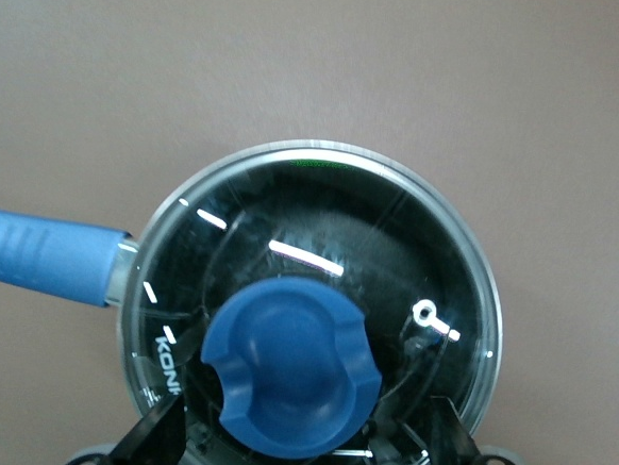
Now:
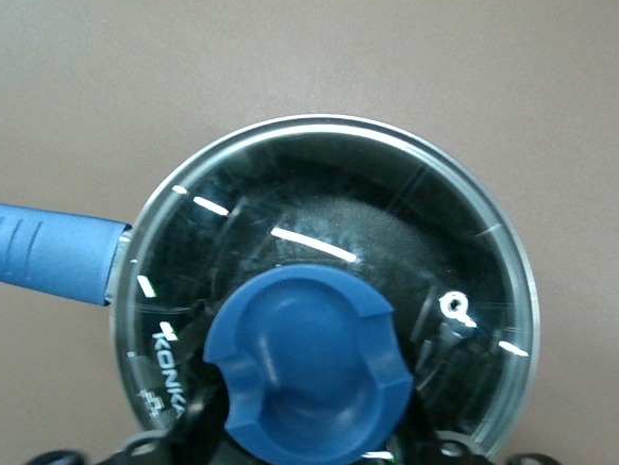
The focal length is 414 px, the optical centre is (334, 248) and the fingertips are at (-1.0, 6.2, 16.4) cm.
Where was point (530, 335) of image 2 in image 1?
[495, 341]
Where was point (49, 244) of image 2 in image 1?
[54, 250]
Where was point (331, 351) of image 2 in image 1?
[312, 353]
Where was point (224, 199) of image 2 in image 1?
[223, 216]
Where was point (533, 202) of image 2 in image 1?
[504, 217]
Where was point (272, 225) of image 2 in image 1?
[264, 242]
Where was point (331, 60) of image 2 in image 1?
[319, 80]
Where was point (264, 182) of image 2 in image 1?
[262, 197]
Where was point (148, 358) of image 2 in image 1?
[150, 359]
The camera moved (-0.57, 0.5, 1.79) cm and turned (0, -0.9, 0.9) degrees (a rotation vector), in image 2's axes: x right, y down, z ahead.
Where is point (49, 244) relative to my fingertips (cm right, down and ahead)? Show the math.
In image 1: (54, 250)
Lens distortion: small
Corrected for the turn = (54, 250) rotated by (0, 0.9, -0.9) degrees = (63, 254)
Shift in x = 63 - 49 = 14 px
Pixels from centre = 63 - 334 = -271 px
Depth = (focal length * move right - pixels from centre * move ahead) / shift = (414 * (-0.57) - (-271) * 1.79) / 14 = (-235.98 - (-485.09)) / 14 = 249.11 / 14 = 17.8 cm
Right of the camera = (x - centre x) * depth / focal length = (49 - 334) * 17.8 / 414 = -12.3 cm
Down from the camera = (y - centre y) * depth / focal length = (244 - 248) * 17.8 / 414 = -0.2 cm
Offset = (right, down, depth) - fingertips = (-12.3, -0.2, 17.8) - (-1.0, 6.2, 16.4) = (-11.3, -6.4, 1.4) cm
Between the fingers? no
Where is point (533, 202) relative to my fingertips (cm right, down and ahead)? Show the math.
In image 1: (504, 217)
Lens distortion: small
Corrected for the turn = (504, 217) rotated by (0, 0.9, -0.9) degrees = (511, 214)
Shift in x = 511 - 533 = -22 px
Pixels from centre = 511 - 334 = 177 px
Depth = (focal length * move right - pixels from centre * move ahead) / shift = (414 * (-0.57) - 177 * 1.79) / (-22) = (-235.98 - 316.83) / (-22) = -552.81 / (-22) = 25.1 cm
Right of the camera = (x - centre x) * depth / focal length = (533 - 334) * 25.1 / 414 = 12.1 cm
Down from the camera = (y - centre y) * depth / focal length = (202 - 248) * 25.1 / 414 = -2.8 cm
Offset = (right, down, depth) - fingertips = (12.1, -2.8, 25.1) - (-1.0, 6.2, 16.4) = (13.1, -9.0, 8.7) cm
Between the fingers? no
